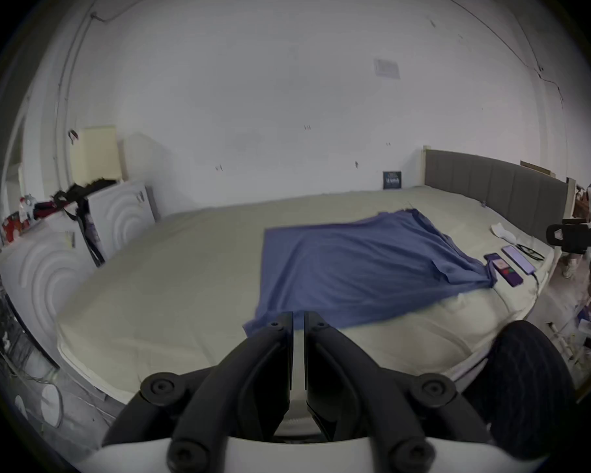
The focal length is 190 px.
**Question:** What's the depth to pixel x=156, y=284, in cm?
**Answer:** Maybe 44.6 centimetres.

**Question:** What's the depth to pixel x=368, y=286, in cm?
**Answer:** Maybe 38.8 centimetres.

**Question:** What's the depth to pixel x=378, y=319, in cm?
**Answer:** Maybe 29.9 centimetres.

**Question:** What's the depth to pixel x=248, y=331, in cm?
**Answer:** Maybe 31.0 centimetres.

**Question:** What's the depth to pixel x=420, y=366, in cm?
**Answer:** Maybe 20.5 centimetres.

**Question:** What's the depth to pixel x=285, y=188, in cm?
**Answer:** Maybe 127.4 centimetres.

